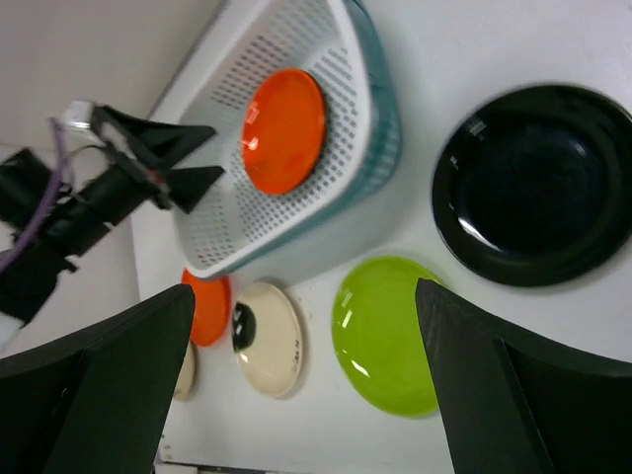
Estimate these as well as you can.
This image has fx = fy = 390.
Hooking the black plate @ (531, 188) and towing it leftward across the picture would take it which way, away from the centre or toward the centre?
Toward the centre

Say the black plate @ (531, 188) is blown rightward. Does it drift toward the edge or the middle of the image?
The edge

